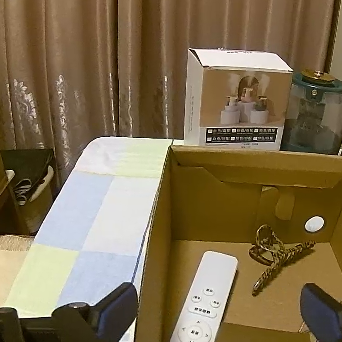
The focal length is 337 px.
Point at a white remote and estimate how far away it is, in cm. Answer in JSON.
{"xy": [200, 310], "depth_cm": 31.1}
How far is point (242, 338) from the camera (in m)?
0.289
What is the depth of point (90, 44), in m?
1.242
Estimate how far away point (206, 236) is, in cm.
40.8
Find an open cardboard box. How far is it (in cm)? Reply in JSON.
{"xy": [153, 236], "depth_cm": 24.5}
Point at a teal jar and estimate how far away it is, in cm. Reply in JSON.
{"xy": [317, 115], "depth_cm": 49.0}
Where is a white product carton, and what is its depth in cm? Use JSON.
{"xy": [238, 110], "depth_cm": 46.2}
